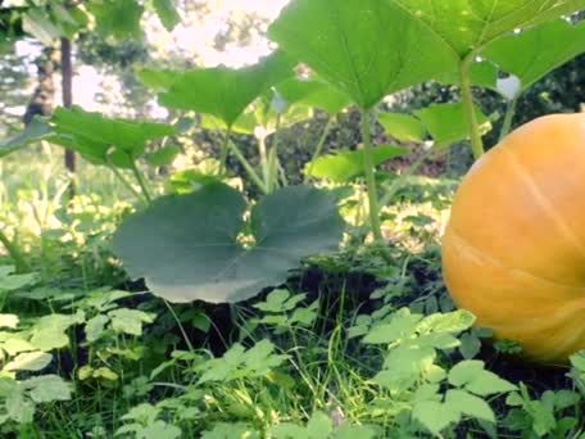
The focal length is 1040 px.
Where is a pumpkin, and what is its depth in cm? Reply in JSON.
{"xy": [574, 234], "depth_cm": 124.8}
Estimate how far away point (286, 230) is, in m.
1.55
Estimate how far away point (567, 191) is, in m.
1.26
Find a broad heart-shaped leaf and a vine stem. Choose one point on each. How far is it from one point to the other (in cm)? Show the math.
Broad heart-shaped leaf: at (212, 245), depth ≈ 153.5 cm
Vine stem: at (371, 177), depth ≈ 164.6 cm
Gap in the image plane ≈ 25.6 cm
Depth gap = 164.6 - 153.5 = 11.1 cm
Total distance = √(gap in the image plane² + depth gap²) = √(25.6² + 11.1²) = 27.9 cm
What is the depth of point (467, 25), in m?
1.33
